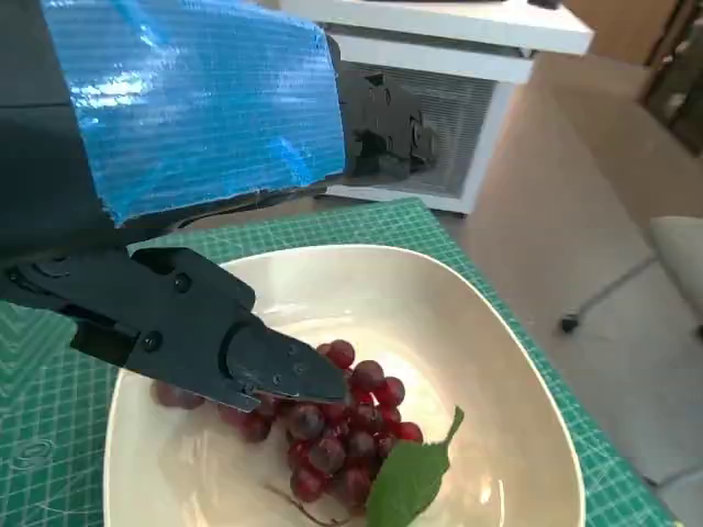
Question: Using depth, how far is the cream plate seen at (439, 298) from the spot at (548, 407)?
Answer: 4.4 inches

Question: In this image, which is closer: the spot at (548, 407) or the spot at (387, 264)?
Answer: The spot at (548, 407) is nearer.

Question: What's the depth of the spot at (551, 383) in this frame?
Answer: I'd say 12.6 inches.

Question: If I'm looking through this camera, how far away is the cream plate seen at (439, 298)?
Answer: Estimated at 13.1 inches.

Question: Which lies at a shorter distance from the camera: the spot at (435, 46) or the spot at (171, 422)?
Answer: The spot at (171, 422) is the nearer one.

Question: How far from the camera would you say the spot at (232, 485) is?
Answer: Roughly 9.7 inches from the viewpoint.

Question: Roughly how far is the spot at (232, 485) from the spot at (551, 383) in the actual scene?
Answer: Just about 9.2 inches.

